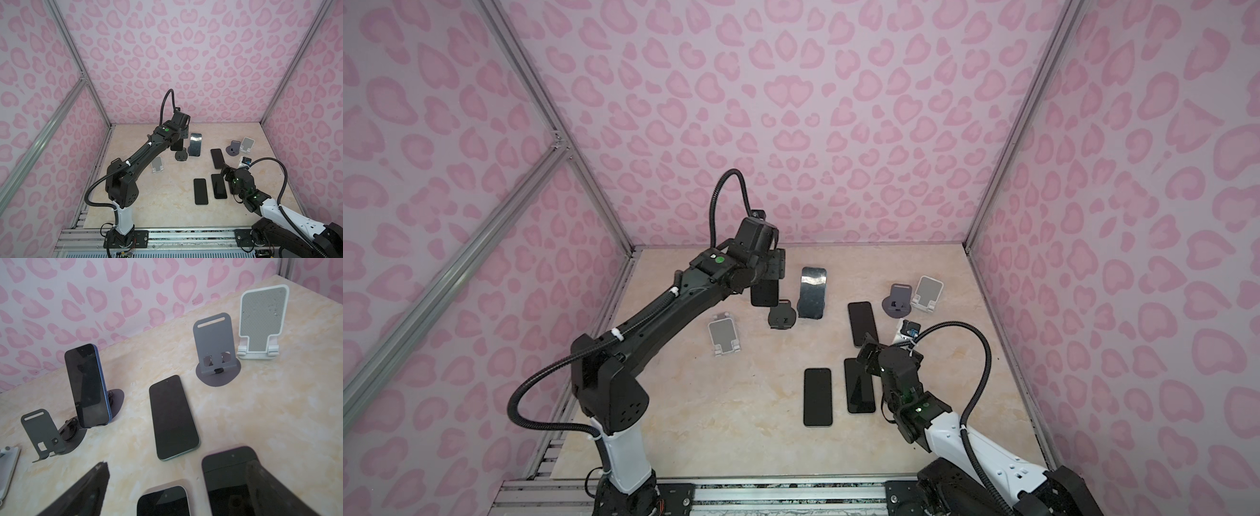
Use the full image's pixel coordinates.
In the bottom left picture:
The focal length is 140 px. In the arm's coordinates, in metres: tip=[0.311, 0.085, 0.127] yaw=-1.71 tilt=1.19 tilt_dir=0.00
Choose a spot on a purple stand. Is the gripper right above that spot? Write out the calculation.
Purple stand: at (116, 399)
Going straight down, the gripper lands at: (205, 491)
Gap right in the picture ≈ -0.183 m
Gap up in the picture ≈ 0.174 m
Picture right, in the arm's axes = (cos(yaw), sin(yaw)) = (cos(-1.71), sin(-1.71)) = (-0.139, -0.990)
Picture up, in the arm's axes = (-sin(yaw), cos(yaw)) = (0.990, -0.139)
Move = gap right · picture right + gap up · picture up = -0.183 · (-0.139, -0.990) + 0.174 · (0.990, -0.139) = (0.198, 0.157) m
New position = tip + move = (0.311, 0.085) + (0.198, 0.157) = (0.509, 0.242) m
Length of the move = √(0.198² + 0.157²) = 0.253 m
Lined up (within 0.02 m)? 0.253 ≥ 0.02, so no
